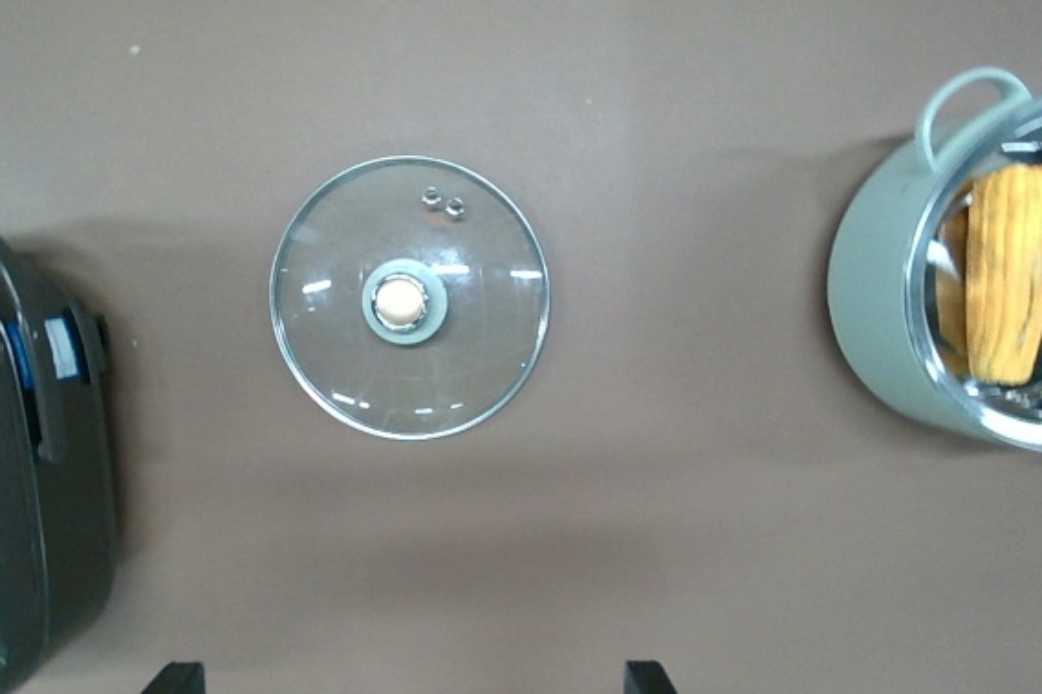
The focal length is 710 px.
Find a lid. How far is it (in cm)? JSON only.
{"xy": [409, 292], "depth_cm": 55.1}
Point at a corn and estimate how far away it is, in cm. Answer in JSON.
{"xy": [1002, 271], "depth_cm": 49.8}
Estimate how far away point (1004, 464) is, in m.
0.61
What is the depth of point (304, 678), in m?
0.68
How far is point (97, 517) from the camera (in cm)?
59.3
